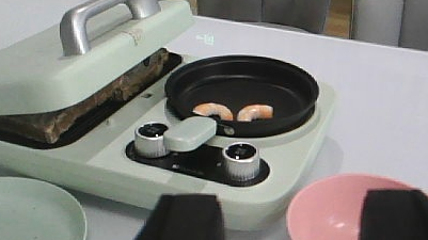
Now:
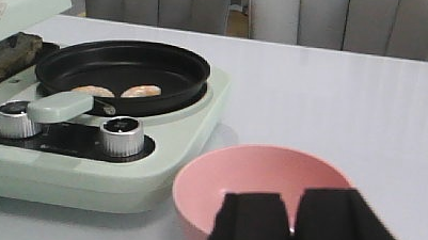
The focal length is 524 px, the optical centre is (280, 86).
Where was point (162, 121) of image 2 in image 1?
[276, 142]
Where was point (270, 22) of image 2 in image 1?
[373, 16]
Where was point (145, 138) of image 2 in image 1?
[261, 162]
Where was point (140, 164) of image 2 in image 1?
[257, 190]
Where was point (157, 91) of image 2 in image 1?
[270, 111]
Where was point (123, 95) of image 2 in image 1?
[240, 115]
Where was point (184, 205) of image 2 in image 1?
[296, 233]
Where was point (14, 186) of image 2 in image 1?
[151, 200]
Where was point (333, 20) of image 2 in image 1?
out of view
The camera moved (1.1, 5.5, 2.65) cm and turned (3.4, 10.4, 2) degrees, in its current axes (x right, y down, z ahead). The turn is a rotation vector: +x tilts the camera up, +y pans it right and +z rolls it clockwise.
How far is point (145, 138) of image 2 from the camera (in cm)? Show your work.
Match in image 1: (261, 162)
Lens distortion: small
Without the rotation = (261, 162) rotated by (-3.4, -10.4, -2) degrees = (167, 199)
Disparity in y = 199 - 138 = 61 px
Pixels from centre = 199 - 86 = 113 px
Depth = (focal length * move down - pixels from centre * move ahead) / disparity = (524 * 5.5 - 113 * 2.65) / 61 = (2882 - 299.45) / 61 = 2582.55 / 61 = 42.3 cm
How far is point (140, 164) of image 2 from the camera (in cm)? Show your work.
Match in image 1: (257, 190)
Lens distortion: small
Without the rotation = (257, 190) rotated by (-3.4, -10.4, -2) degrees = (163, 228)
Disparity in y = 228 - 164 = 64 px
Pixels from centre = 228 - 86 = 142 px
Depth = (focal length * move down - pixels from centre * move ahead) / disparity = (524 * 5.5 - 142 * 2.65) / 64 = (2882 - 376.3) / 64 = 2505.7 / 64 = 39.2 cm
